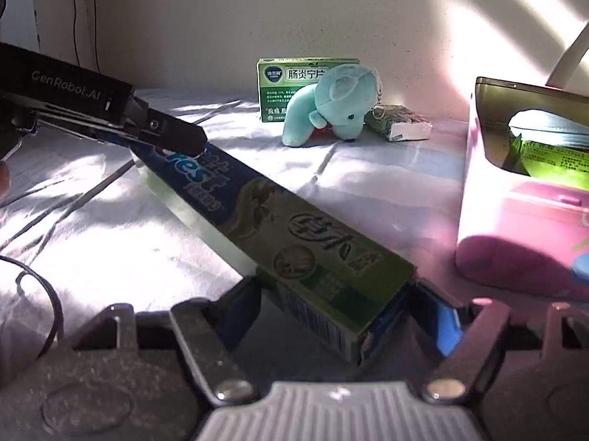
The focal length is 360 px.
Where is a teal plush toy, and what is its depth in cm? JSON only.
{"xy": [345, 93], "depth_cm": 32.5}
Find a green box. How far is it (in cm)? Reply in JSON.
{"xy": [281, 77], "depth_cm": 40.6}
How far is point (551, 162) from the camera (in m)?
0.22
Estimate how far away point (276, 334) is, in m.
0.17
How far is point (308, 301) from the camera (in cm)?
11.8
